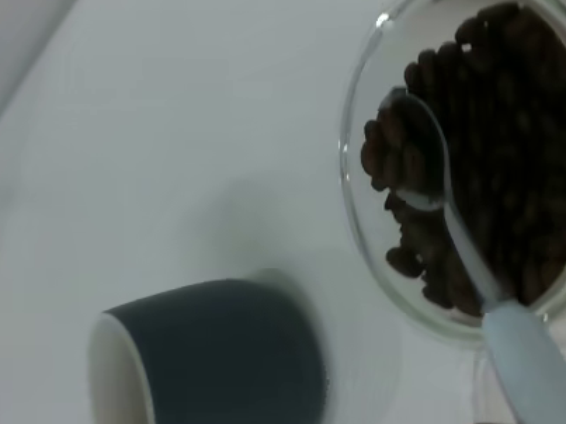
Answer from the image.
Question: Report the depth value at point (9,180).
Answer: approx. 29.4 inches

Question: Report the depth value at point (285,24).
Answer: approx. 15.0 inches

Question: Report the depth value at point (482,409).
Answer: approx. 12.1 inches

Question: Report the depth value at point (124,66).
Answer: approx. 20.6 inches

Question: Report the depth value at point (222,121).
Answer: approx. 17.1 inches

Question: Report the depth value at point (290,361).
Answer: approx. 14.6 inches

